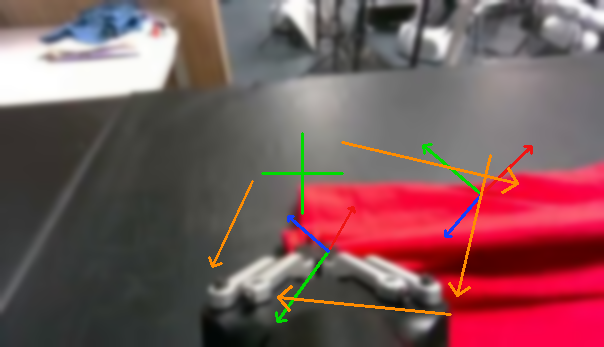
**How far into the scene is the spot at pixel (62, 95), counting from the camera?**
22.8 inches

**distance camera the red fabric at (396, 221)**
11.7 inches

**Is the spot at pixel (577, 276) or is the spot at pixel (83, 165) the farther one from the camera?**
the spot at pixel (83, 165)

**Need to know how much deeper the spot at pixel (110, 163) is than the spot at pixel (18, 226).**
3.3 inches

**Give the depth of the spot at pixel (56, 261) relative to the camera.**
11.2 inches

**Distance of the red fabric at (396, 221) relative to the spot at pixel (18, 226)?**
15.2 inches

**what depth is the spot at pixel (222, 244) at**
11.8 inches

